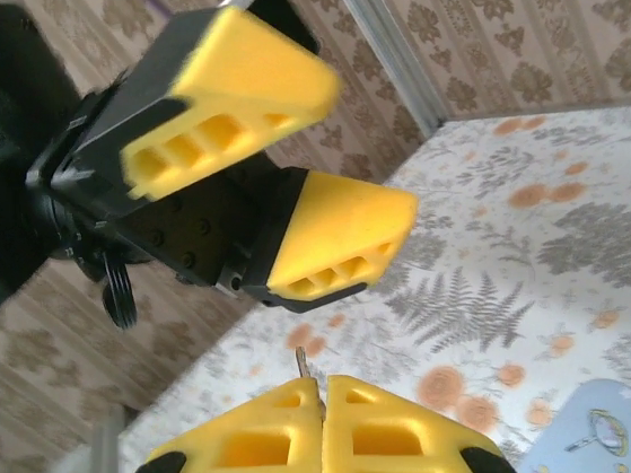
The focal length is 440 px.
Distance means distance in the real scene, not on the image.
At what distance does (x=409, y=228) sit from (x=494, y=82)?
2.029 ft

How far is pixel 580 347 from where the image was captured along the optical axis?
312 millimetres

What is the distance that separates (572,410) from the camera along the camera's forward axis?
21.0cm

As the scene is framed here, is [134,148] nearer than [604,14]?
Yes

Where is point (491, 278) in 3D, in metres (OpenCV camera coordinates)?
(0.167, 0.039, 0.416)

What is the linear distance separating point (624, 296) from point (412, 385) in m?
0.176

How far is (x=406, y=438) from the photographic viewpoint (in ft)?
0.234

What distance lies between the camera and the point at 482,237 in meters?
0.469

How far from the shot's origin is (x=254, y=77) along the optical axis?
106mm

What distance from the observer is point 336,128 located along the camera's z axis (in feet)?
2.509

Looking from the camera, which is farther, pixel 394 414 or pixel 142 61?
pixel 142 61

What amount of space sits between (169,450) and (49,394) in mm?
724

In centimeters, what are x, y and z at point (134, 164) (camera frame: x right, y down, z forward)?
(-4.9, -1.9, 11.8)

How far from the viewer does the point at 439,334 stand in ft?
1.319

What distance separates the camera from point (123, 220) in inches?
5.68

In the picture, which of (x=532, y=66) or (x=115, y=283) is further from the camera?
(x=532, y=66)

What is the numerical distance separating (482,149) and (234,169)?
20.11 inches
